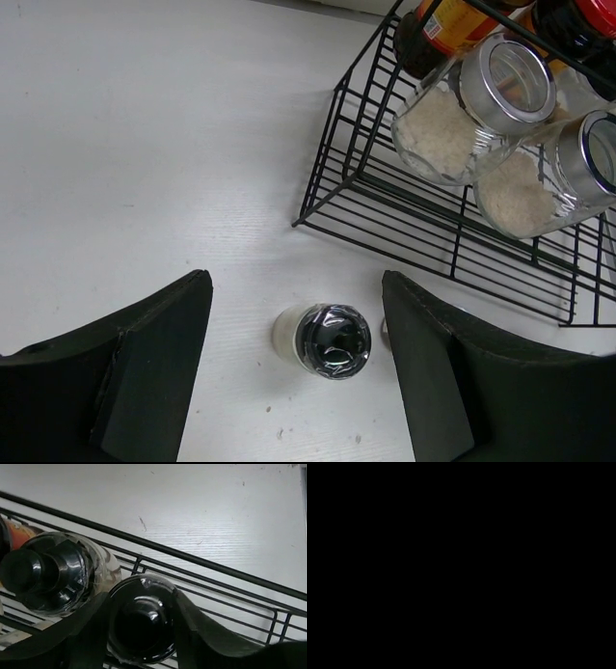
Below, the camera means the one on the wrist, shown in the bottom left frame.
Does the ray from the fingers go within 0.92 inches of the black-capped bottle at column 46, row 575? True or false? -> false
How far off is the dark-capped condiment bottle at column 140, row 620 from the hand's fingertips? Reply in plain English. -> 0.6 inches away.
camera to the black-capped bottle at column 46, row 575 distance pls
Reply in plain English. -> Roughly 5.8 inches from the viewpoint.
